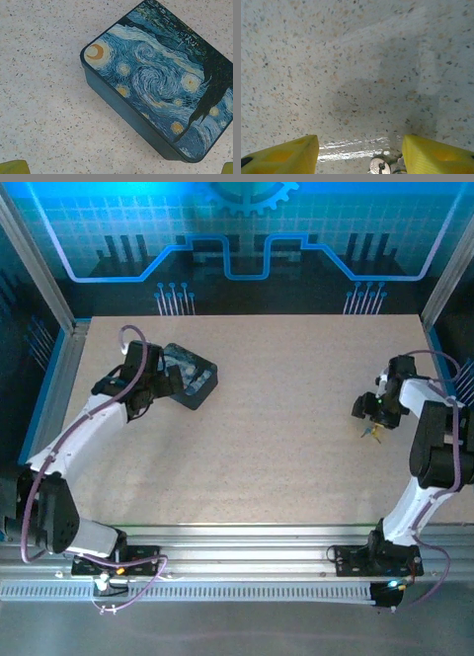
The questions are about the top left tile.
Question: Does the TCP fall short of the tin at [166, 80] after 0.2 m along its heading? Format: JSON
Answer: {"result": false}

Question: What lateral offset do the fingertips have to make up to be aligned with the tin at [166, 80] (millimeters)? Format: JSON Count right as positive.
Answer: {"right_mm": 46}

